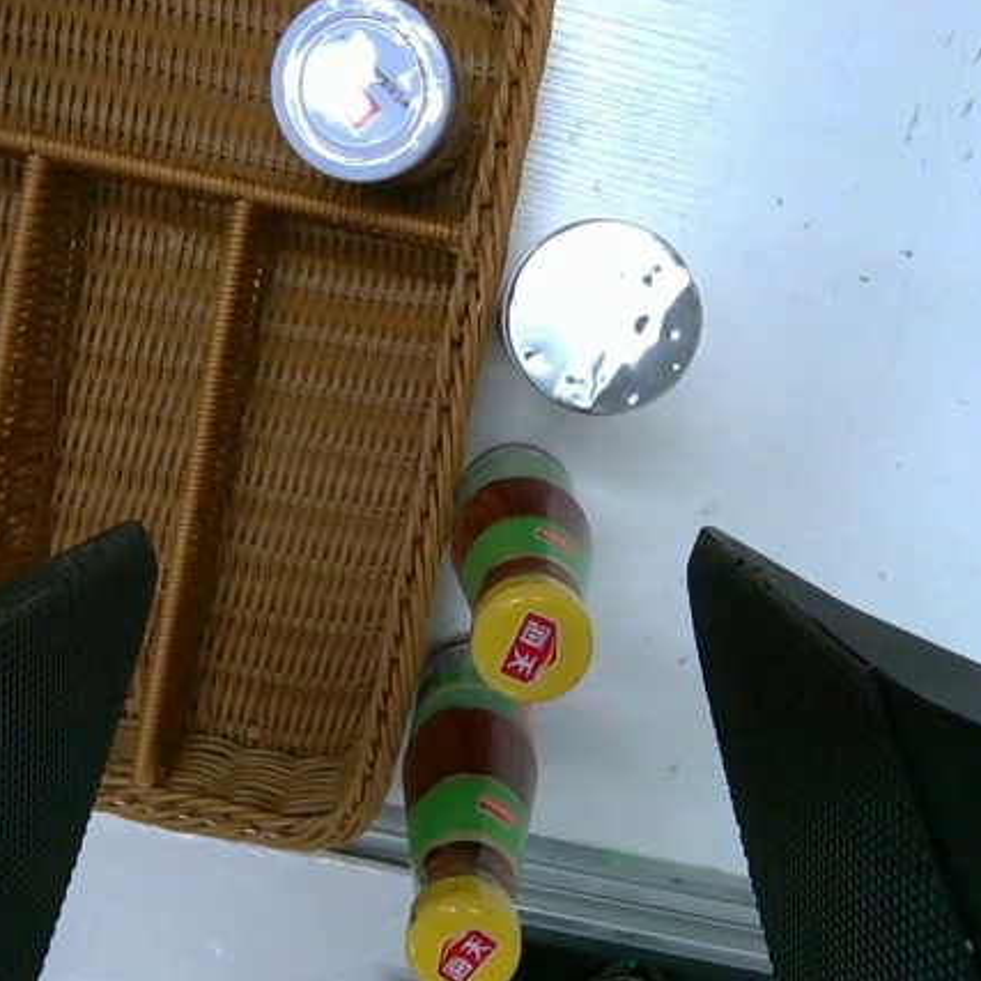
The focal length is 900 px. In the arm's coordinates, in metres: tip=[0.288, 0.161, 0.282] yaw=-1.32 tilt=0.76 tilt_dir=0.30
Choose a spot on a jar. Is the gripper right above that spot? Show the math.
Jar: at (472, 754)
Where the gripper would land: (464, 424)
Offset right in the image ≈ 0.006 m
Offset up in the image ≈ -0.114 m
Image right, in the arm's axes = (cos(yaw), sin(yaw)) = (cos(-1.32), sin(-1.32)) = (0.248, -0.969)
Image up, in the arm's axes = (-sin(yaw), cos(yaw)) = (0.969, 0.248)
Move = offset right · image right + offset up · image up = 0.006 · (0.248, -0.969) + (-0.114) · (0.969, 0.248) = (-0.109, -0.034) m
Goal = tip + move = (0.288, 0.161) + (-0.109, -0.034) = (0.179, 0.127) m
Length of the move = √((-0.109)² + (-0.034)²) = 0.114 m
Lined up (within 0.02 m)? 0.114 ≥ 0.02, so no
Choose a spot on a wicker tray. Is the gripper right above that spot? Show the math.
Wicker tray: at (65, 302)
Where the gripper would land: (464, 424)
Offset right in the image ≈ -0.179 m
Offset up in the image ≈ 0.049 m
Image right, in the arm's axes = (cos(yaw), sin(yaw)) = (cos(-1.32), sin(-1.32)) = (0.248, -0.969)
Image up, in the arm's axes = (-sin(yaw), cos(yaw)) = (0.969, 0.248)
Move = offset right · image right + offset up · image up = -0.179 · (0.248, -0.969) + 0.049 · (0.969, 0.248) = (0.003, 0.186) m
Goal = tip + move = (0.288, 0.161) + (0.003, 0.186) = (0.291, 0.347) m
Length of the move = √(0.003² + 0.186²) = 0.186 m
Lined up (within 0.02 m)? 0.186 ≥ 0.02, so no
